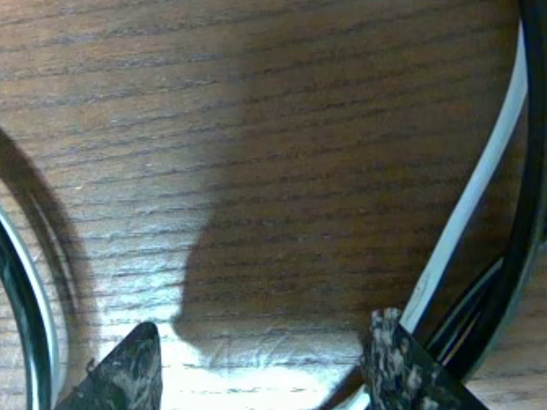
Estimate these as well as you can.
camera to the spot at pixel (181, 272) distance pls
1) 6 cm 2) 11 cm 3) 3 cm
=> 2
If you stretched a string from the spot at pixel (441, 36) straight to the spot at pixel (181, 272), how long would it be?
1) 12 cm 2) 4 cm 3) 7 cm 4) 22 cm
=> 3
please estimate depth for the spot at pixel (441, 36)
1) 5 cm 2) 18 cm 3) 9 cm 4) 3 cm
=> 3
For this image, is the spot at pixel (371, 113) less than 7 cm away from the camera?
1) No 2) Yes
=> 1
What's the camera depth reading for the spot at pixel (223, 347)?
1) 11 cm 2) 17 cm
=> 1
How far off is the spot at pixel (412, 358) from whoever took this picture?
1) 17 cm 2) 8 cm
=> 2
Please report the distance between the lens and the spot at pixel (433, 334).
1) 41 cm 2) 10 cm 3) 20 cm
=> 2
